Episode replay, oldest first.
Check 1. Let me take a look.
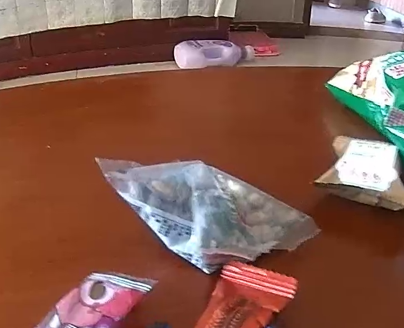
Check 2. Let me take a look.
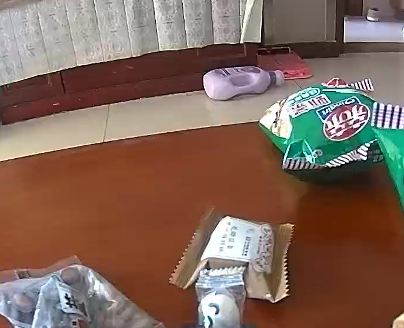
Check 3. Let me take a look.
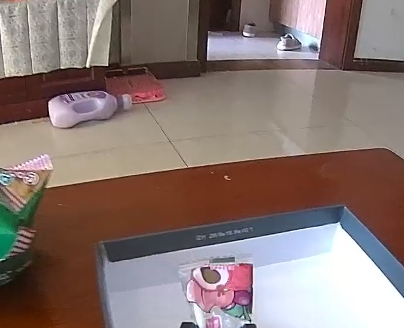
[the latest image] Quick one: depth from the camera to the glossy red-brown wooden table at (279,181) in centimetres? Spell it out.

Forty centimetres

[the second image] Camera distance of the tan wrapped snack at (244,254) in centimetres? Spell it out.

Twenty-four centimetres

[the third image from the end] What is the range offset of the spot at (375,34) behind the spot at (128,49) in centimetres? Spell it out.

Eighty-one centimetres

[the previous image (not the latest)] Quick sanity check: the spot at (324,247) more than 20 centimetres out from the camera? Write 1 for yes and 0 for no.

1

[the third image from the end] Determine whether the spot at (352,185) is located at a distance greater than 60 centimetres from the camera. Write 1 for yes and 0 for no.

0

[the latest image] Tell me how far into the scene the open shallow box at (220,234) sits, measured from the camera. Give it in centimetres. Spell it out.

Twenty-seven centimetres

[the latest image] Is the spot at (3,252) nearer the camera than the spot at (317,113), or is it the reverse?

The spot at (3,252)

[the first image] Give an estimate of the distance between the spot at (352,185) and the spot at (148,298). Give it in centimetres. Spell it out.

Thirteen centimetres

